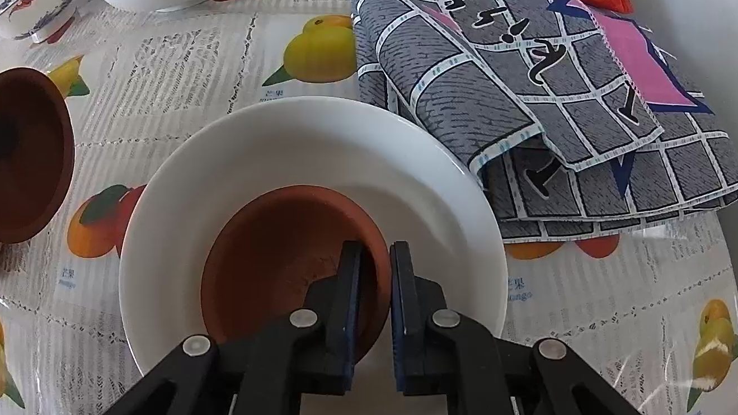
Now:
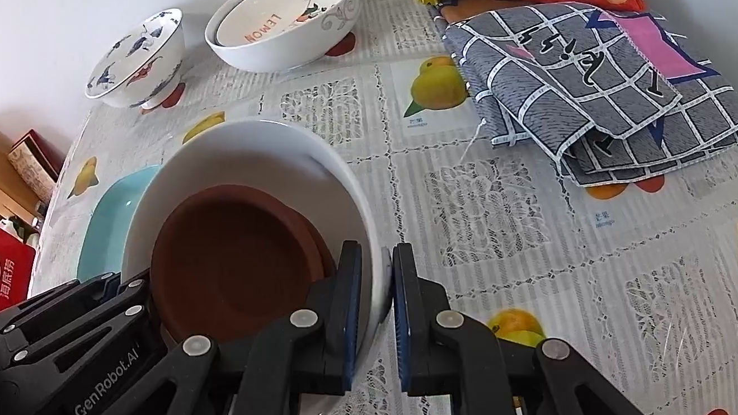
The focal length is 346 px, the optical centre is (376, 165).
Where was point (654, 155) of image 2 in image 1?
[613, 207]
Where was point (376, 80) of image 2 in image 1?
[246, 34]
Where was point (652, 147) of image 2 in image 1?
[612, 194]
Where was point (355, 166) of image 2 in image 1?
[178, 144]
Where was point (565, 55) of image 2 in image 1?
[509, 37]
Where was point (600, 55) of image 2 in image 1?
[560, 49]
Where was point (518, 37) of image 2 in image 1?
[445, 0]
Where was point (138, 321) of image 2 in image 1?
on the gripper
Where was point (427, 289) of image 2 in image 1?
on the gripper
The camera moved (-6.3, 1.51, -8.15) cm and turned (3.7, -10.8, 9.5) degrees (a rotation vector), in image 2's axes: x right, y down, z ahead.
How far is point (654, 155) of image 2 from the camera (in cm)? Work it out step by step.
Match in image 1: (613, 207)
Lens distortion: too large to triangulate
Depth ≈ 20.6 cm
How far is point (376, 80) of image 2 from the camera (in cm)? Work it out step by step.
Match in image 1: (246, 34)
Lens distortion: too large to triangulate
Depth ≈ 33.1 cm
